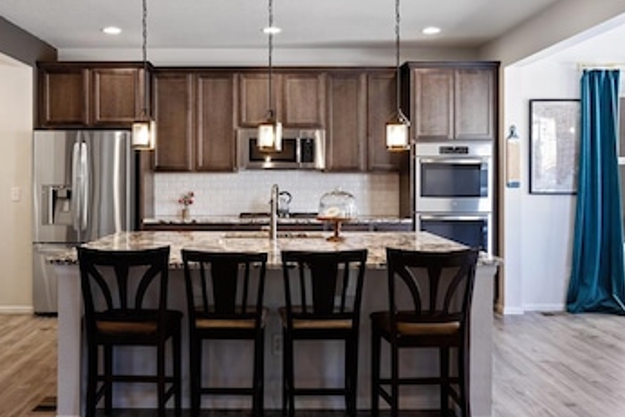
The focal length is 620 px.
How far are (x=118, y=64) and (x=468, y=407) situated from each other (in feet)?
14.8

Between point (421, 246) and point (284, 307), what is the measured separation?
37.2 inches

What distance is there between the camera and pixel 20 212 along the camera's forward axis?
5813 millimetres

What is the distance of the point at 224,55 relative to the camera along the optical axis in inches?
255

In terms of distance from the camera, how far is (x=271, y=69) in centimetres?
584

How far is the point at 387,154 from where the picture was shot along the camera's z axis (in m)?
6.35

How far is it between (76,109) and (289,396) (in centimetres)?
408

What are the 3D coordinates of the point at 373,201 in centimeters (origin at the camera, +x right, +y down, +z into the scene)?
(62, -8, 656)

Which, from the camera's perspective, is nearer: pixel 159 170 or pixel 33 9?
pixel 33 9

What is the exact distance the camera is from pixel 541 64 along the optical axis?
6290 mm

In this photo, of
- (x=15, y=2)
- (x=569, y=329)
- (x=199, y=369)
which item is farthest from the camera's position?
(x=569, y=329)

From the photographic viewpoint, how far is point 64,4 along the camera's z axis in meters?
4.74

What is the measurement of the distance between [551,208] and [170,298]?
4265 millimetres

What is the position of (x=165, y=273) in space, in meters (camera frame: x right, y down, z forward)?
(-0.71, 0.31, 2.94)

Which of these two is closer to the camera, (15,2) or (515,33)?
(15,2)

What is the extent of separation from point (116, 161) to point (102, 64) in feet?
3.29

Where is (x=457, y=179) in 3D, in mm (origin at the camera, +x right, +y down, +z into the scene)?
(1378, -280, 6040)

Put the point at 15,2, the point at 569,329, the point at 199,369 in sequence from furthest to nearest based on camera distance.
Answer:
the point at 569,329
the point at 15,2
the point at 199,369

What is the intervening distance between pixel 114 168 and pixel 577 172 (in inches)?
177

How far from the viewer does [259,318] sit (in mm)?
3003

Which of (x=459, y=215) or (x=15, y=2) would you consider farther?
(x=459, y=215)

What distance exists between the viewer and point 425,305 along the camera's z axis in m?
3.60

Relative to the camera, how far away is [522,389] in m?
3.95
